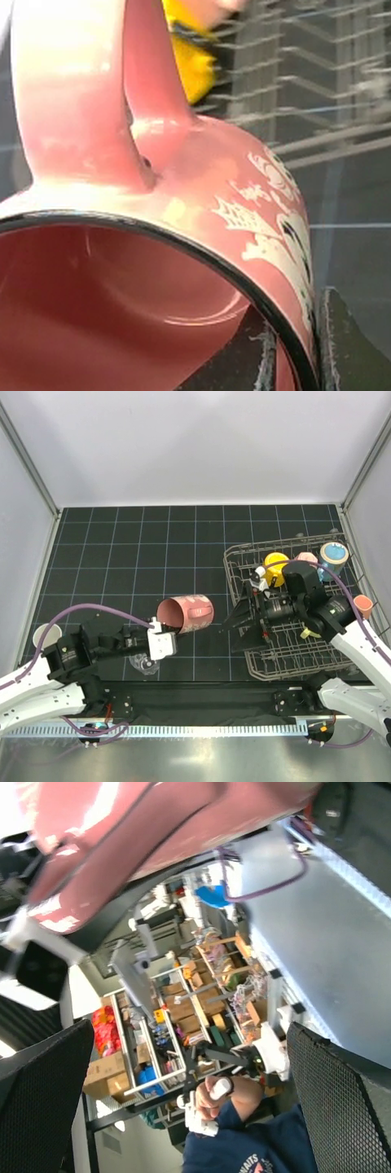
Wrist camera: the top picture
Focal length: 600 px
[request] Check which of the pink mug at (129, 244) and the point at (9, 184) is farther from the camera.
[reply] point at (9, 184)
[request] What is the true 3D distance from the point at (162, 266) to the point at (265, 175)? I need it in centimetres. Number only.
[reply] 4.7
[request] Of the two, the point at (6, 121) and the point at (162, 266), which is closest to the camera?
[reply] point at (162, 266)
[request] The point at (265, 175) and the point at (215, 231): which of them is farther from the lens?
[reply] point at (265, 175)
[request] How far off is the point at (215, 231) from the pink mug at (129, 244)? I need it in centimetres. Number only.
[reply] 6.6
[request] From where this photo was taken, how far away is the point at (296, 110)? I need it in centimetres. Number only.
[reply] 49.7
